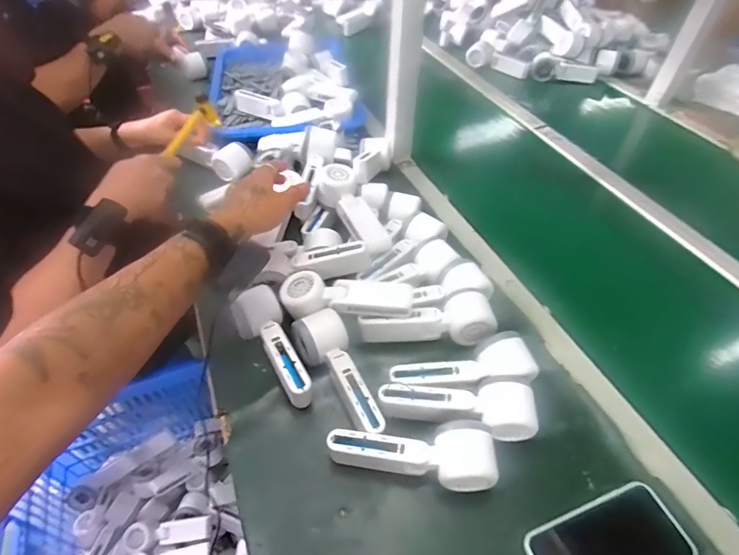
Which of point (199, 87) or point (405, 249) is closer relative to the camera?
point (405, 249)

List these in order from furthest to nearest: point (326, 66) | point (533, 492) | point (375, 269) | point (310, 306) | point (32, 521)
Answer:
point (326, 66) > point (32, 521) > point (375, 269) > point (310, 306) > point (533, 492)

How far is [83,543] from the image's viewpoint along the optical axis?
0.835 m

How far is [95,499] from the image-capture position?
2.852ft

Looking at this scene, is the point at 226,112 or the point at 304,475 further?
the point at 226,112

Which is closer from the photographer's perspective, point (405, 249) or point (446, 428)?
point (446, 428)

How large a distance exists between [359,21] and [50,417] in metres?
1.311

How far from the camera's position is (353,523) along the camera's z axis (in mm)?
413

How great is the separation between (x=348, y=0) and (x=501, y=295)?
3.772 feet

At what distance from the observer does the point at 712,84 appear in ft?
3.191

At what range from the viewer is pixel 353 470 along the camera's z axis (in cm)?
44.4

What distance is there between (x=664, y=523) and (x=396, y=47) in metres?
0.697

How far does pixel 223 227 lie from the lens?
457 mm

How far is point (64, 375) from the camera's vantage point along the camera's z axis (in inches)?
12.11

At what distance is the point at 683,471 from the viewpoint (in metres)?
0.444

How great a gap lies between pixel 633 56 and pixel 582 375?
38.37 inches

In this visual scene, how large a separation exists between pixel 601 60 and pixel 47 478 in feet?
5.088

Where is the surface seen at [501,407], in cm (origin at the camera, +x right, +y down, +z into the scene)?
(14.0, 13.7, 44.9)

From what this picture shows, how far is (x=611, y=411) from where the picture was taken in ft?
1.565

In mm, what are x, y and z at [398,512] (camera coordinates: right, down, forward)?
(29, 231, 419)

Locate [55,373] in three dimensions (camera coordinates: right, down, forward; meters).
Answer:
(-0.226, 0.069, 0.305)

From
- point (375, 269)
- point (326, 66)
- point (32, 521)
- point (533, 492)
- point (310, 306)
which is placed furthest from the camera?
point (326, 66)

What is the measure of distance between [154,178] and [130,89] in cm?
66.8
